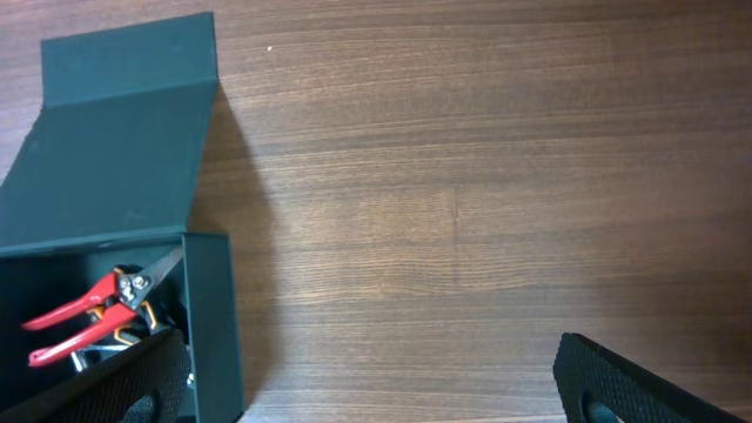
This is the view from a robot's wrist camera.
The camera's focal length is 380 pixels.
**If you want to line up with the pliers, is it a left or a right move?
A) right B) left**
B

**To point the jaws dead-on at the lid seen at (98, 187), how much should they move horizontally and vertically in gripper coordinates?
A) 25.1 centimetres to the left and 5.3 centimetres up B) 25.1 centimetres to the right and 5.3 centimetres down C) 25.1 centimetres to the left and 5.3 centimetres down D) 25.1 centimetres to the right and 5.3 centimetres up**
C

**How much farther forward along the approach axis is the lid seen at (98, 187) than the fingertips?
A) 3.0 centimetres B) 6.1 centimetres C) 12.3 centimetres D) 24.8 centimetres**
D

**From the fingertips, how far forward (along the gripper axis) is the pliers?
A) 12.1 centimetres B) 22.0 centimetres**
B

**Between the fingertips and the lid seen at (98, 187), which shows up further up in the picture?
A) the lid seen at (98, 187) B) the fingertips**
A

